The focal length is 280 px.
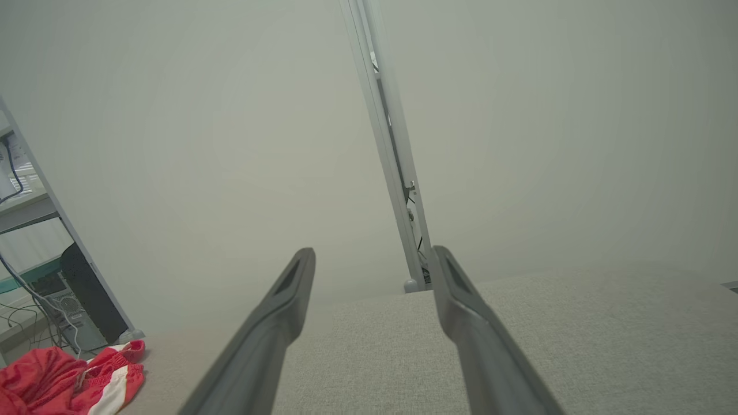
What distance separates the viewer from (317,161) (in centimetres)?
69.3

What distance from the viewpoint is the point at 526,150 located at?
62.4 centimetres

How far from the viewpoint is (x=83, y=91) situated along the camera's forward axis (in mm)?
699

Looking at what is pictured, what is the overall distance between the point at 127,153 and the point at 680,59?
1278 millimetres

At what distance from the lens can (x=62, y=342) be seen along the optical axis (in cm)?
140.8

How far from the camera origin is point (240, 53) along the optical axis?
63.4 centimetres

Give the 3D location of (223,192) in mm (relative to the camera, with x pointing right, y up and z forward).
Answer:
(-380, 102, 748)

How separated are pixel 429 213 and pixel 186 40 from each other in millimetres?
697

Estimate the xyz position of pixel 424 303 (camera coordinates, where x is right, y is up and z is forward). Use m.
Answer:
(0.087, -0.113, 0.443)

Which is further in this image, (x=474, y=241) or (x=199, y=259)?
(x=199, y=259)

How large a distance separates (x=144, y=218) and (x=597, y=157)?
1.157 metres

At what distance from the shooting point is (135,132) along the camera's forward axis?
720 mm

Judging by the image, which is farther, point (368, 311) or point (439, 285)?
point (368, 311)

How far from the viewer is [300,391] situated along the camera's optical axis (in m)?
0.324

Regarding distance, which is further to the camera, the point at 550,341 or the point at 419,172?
the point at 419,172

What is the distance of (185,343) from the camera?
51.4 centimetres

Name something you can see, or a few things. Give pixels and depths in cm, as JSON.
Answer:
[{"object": "dark box", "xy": [86, 300], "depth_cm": 136.8}]

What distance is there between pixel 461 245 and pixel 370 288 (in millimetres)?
271
